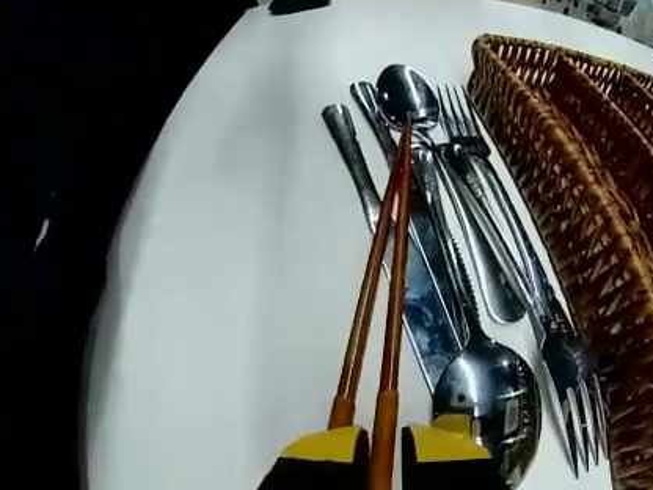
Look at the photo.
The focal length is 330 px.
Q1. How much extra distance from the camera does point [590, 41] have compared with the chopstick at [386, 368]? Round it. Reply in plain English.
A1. Roughly 22 centimetres farther from the camera.

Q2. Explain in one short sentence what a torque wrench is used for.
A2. A torque wrench is used to tighten bolts or nuts to a specific torque.

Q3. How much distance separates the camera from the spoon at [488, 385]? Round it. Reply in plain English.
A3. Maybe 11 centimetres.

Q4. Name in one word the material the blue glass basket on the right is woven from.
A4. Wicker

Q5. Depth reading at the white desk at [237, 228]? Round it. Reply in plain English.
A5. About 18 centimetres.

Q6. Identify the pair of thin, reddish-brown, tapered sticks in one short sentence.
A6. They are a pair of chopsticks.

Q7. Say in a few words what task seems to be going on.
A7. Sorting cutlery

